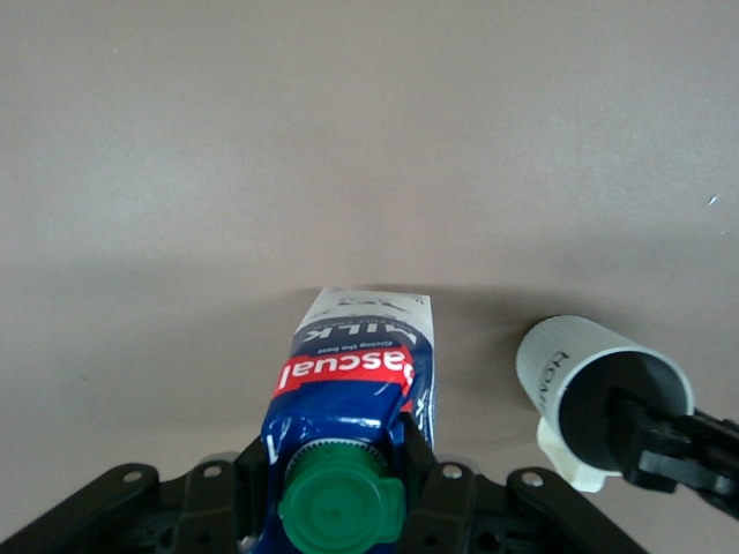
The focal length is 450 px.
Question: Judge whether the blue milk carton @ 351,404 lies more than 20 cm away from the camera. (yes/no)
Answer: no

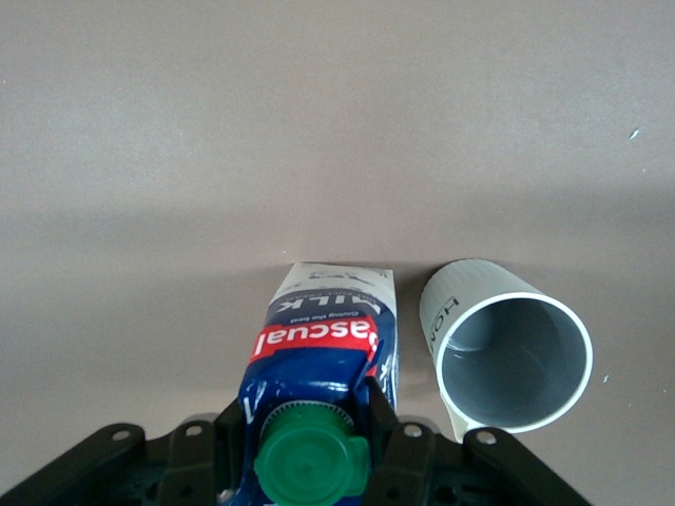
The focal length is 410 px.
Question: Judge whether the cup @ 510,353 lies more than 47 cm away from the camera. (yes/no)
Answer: no

